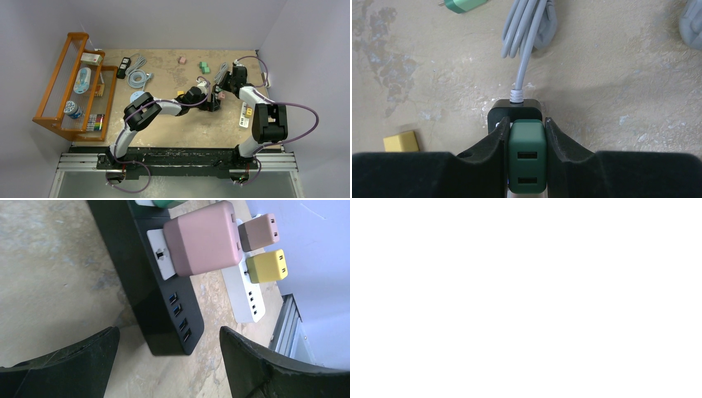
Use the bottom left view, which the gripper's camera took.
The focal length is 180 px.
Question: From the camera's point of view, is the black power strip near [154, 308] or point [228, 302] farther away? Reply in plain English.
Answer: Out of point [228, 302] and the black power strip near [154, 308], the one further from the camera is point [228, 302].

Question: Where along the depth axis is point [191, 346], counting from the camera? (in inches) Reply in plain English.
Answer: The distance from the camera to point [191, 346] is 5.8 inches.

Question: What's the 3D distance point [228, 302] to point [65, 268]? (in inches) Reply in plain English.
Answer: The real-world distance between point [228, 302] and point [65, 268] is approximately 8.8 inches.

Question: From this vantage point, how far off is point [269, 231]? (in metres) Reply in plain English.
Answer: Seen from the camera, point [269, 231] lies at a depth of 0.234 metres.

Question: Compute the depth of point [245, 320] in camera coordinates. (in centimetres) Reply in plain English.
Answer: Along the camera's viewing axis, point [245, 320] is 27.7 centimetres out.

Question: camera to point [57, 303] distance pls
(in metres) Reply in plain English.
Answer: The depth of point [57, 303] is 0.128 metres.

